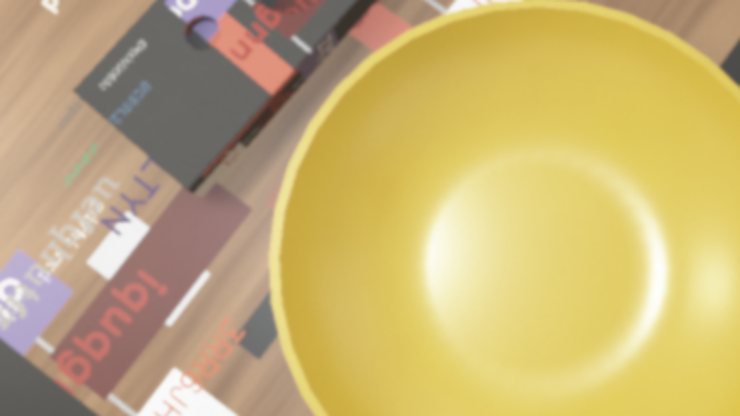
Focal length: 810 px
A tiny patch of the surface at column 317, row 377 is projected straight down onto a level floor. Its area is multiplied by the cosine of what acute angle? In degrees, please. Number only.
59

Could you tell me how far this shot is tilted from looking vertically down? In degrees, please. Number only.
9

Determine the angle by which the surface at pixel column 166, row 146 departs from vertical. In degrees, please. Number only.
90

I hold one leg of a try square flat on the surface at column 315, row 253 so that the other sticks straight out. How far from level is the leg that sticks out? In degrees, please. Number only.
43

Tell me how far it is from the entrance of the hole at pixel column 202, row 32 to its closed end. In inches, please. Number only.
0.2

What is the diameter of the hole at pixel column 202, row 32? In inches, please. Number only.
0.5

